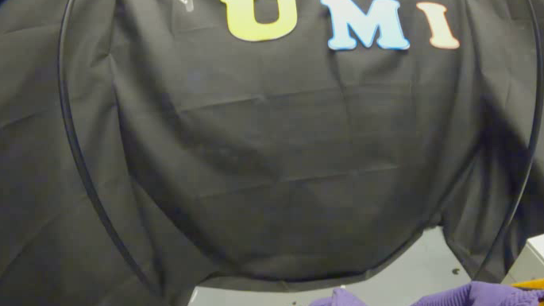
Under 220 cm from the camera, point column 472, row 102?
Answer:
Yes.
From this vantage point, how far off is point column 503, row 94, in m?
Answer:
Roughly 0.69 m from the viewpoint.
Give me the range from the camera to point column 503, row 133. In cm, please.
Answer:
74 cm, roughly.
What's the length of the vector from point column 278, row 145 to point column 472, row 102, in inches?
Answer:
Close to 36 in.
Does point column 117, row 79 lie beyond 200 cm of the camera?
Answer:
No.
